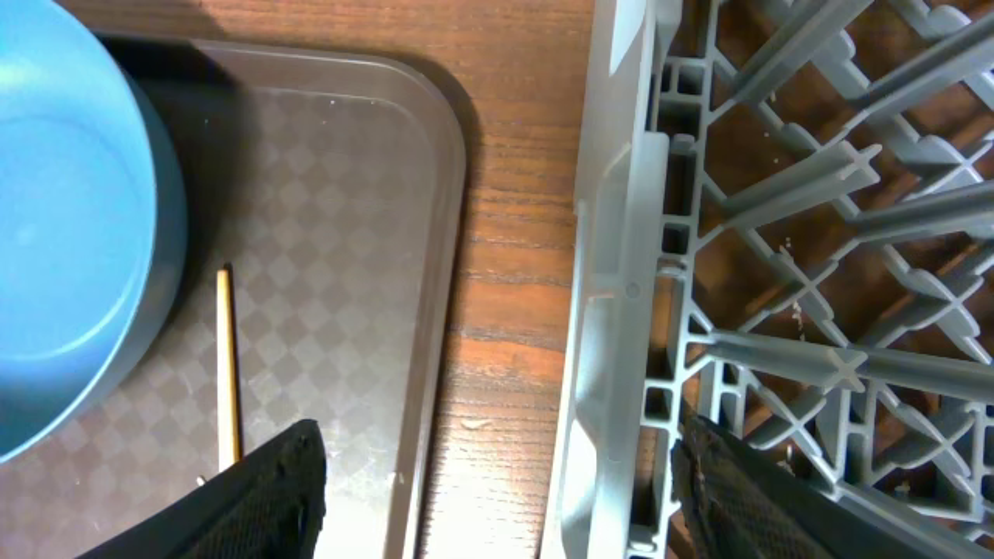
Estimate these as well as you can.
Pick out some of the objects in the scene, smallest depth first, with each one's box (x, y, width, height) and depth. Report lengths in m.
- gray plastic dish rack: [542, 0, 452, 559]; 0.198 m
- wooden stick: [216, 269, 25, 203]; 0.227 m
- gray tray: [0, 37, 464, 522]; 0.231 m
- blue bowl: [0, 0, 186, 463]; 0.237 m

